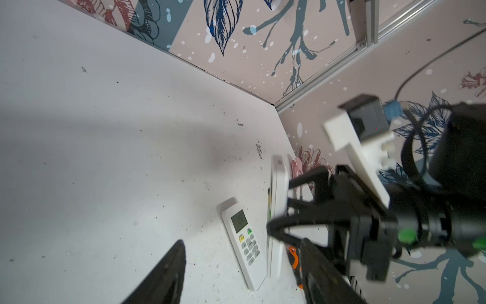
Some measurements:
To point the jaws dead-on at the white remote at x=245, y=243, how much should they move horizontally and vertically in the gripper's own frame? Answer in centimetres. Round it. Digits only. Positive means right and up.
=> [1, -19]
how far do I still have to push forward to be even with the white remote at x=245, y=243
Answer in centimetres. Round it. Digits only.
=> 14
